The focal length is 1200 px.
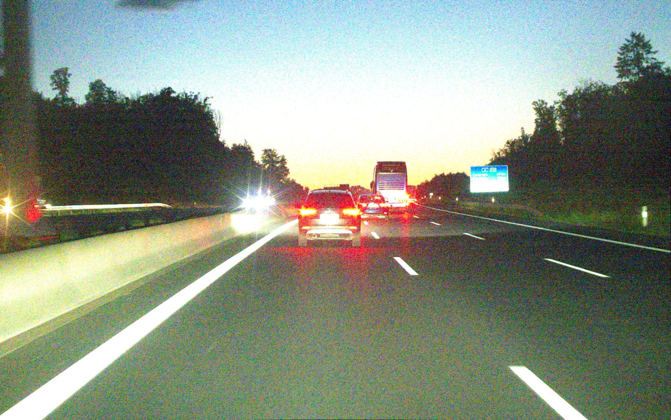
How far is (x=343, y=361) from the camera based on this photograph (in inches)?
433

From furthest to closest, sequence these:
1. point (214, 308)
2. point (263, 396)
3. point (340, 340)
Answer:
point (214, 308) → point (340, 340) → point (263, 396)

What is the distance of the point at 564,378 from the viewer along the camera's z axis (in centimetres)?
1012

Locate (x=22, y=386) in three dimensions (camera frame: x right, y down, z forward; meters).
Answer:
(-2.41, 1.40, 9.29)

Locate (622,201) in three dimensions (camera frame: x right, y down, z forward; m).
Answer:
(15.96, -0.22, 66.05)

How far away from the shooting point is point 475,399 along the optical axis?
357 inches

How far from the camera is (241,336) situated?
12.8m

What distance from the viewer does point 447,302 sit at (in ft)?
55.7

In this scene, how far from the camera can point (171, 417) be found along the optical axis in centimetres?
820

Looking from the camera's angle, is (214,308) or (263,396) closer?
(263,396)

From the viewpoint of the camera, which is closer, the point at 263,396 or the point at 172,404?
the point at 172,404

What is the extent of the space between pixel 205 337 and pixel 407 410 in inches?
177

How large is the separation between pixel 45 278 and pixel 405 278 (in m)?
9.11

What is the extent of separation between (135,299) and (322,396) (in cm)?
804

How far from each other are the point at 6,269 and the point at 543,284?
35.1ft

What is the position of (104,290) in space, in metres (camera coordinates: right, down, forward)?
(-3.20, 1.17, 16.73)

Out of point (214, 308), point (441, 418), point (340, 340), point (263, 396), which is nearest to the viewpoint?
point (441, 418)

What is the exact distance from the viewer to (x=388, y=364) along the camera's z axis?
10.8 m

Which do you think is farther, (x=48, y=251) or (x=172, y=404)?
(x=48, y=251)

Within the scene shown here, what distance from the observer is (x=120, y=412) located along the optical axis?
8.40m

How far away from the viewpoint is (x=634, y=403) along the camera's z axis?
900cm

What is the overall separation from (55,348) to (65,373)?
172 cm

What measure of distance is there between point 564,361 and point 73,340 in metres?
4.94
